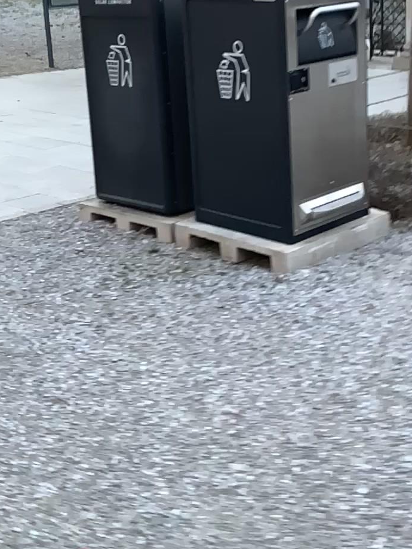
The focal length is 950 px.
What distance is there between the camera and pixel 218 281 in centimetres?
441

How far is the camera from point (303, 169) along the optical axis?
443 centimetres

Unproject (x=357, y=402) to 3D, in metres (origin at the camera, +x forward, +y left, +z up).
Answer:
(3.24, -0.51, -0.43)

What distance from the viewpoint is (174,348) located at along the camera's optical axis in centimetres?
375

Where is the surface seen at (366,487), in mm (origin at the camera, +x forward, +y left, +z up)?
(2754, -456, -599)

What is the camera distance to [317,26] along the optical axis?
14.0 ft

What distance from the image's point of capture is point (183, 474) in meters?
2.90

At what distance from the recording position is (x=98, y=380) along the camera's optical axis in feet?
11.6

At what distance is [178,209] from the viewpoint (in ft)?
16.5

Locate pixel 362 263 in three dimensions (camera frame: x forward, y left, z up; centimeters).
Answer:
(448, -74, 5)

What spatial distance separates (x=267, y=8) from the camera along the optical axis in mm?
4144

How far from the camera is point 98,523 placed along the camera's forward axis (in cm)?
270
